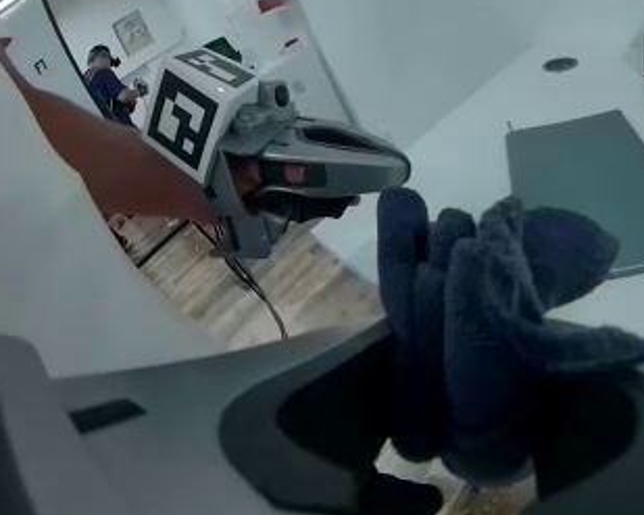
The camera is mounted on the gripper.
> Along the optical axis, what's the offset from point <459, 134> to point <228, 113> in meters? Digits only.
-0.184
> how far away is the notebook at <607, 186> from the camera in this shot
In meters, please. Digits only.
0.193
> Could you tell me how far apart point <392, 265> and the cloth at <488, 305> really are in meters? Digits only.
0.036
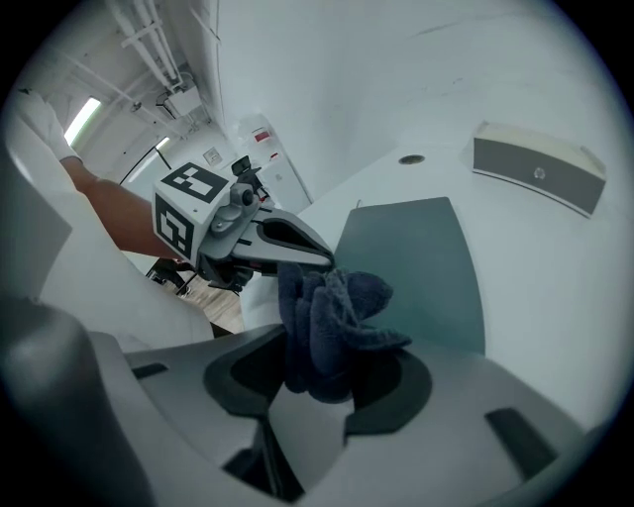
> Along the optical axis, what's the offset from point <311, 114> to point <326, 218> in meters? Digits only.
-0.318
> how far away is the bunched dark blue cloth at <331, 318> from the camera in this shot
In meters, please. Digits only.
0.076
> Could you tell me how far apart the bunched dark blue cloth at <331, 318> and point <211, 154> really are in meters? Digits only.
5.379
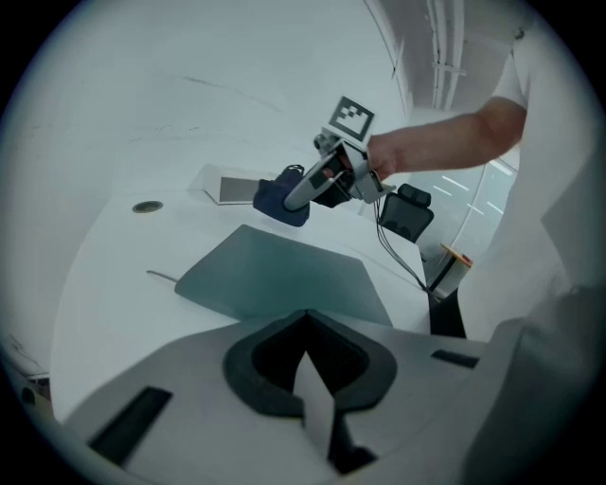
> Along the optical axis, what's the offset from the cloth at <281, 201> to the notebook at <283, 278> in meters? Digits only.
-0.061
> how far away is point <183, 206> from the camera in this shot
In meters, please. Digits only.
0.246
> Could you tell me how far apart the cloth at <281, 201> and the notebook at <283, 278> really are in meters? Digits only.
0.119
